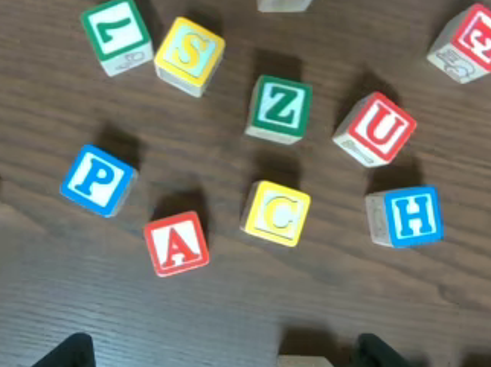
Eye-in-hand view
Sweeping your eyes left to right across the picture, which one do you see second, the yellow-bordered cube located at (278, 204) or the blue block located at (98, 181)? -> The yellow-bordered cube
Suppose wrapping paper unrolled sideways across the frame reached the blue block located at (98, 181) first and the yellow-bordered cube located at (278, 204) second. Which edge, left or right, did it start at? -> Left
